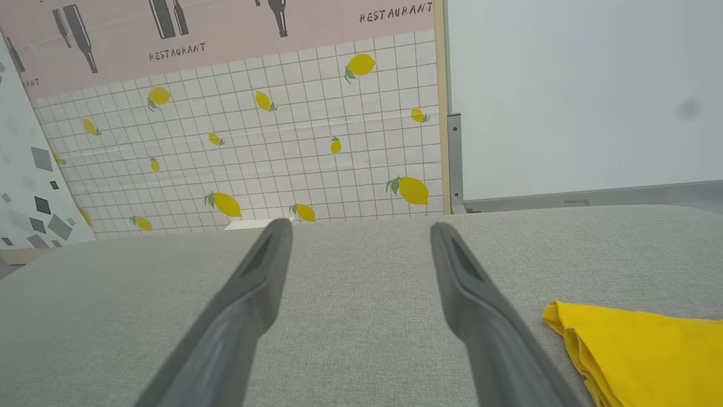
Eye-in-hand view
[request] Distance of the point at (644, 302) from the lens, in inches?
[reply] 11.5 in
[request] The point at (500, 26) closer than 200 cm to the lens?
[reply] yes
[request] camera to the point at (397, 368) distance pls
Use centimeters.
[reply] 26.4 cm
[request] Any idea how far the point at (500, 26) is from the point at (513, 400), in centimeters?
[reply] 101.7 cm
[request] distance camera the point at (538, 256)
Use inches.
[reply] 14.5 in
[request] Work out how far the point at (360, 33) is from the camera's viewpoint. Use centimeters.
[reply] 84.4 cm
